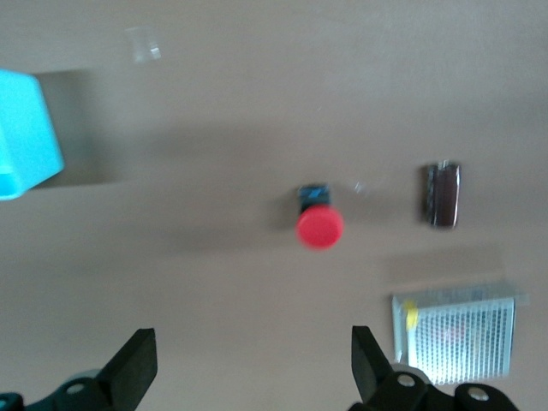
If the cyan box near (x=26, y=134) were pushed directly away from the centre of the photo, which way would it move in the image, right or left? left
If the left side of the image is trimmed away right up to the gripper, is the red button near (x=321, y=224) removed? no
